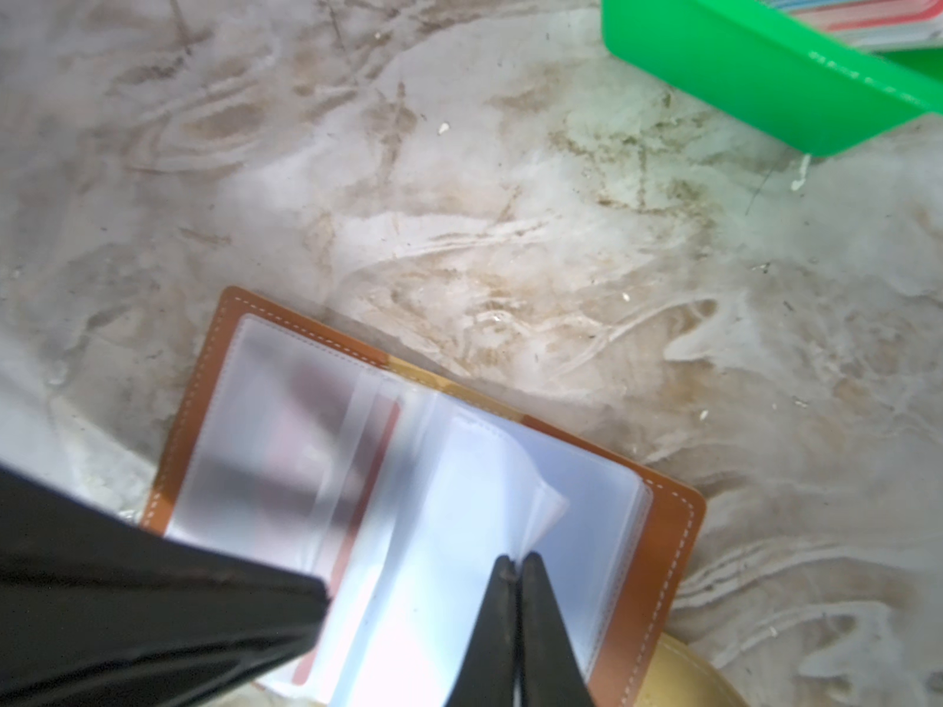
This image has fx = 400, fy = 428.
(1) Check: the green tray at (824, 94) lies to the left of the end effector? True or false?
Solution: False
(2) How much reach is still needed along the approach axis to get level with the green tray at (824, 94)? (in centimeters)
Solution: Something like 4.6 centimetres.
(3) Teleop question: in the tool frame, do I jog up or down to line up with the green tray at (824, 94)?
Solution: It's up in the gripper's frame.
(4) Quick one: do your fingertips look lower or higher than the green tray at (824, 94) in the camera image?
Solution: In the camera image, the fingertips appear lower than the green tray at (824, 94).
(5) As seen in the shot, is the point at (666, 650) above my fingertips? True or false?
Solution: False.
